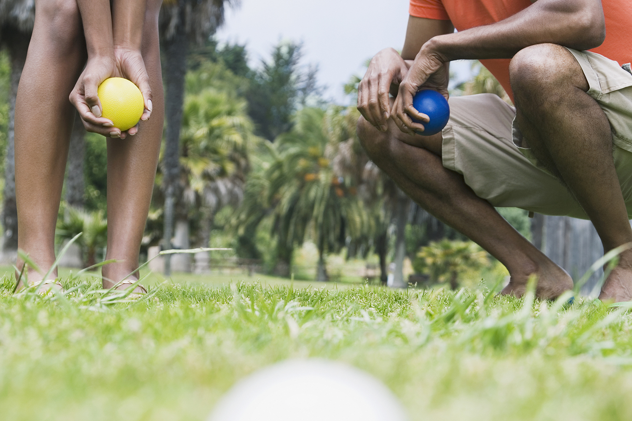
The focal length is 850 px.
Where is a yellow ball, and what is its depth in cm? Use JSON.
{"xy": [121, 102], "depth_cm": 153.7}
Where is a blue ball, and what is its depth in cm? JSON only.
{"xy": [432, 110], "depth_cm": 171.5}
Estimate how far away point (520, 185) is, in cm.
183.7
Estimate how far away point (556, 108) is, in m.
1.570
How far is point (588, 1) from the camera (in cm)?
156.0
